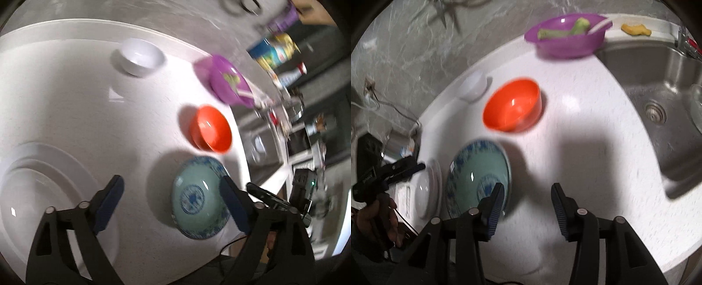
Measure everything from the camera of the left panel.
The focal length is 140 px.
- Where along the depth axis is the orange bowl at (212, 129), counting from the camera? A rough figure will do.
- approximately 0.30 m
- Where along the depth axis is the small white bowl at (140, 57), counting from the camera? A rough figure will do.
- approximately 0.29 m
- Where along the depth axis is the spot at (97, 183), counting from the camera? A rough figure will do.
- approximately 0.16 m
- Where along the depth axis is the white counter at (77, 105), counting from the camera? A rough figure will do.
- approximately 0.18 m
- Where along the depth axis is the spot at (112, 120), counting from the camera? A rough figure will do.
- approximately 0.20 m
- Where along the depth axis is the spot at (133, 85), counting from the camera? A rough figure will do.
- approximately 0.25 m
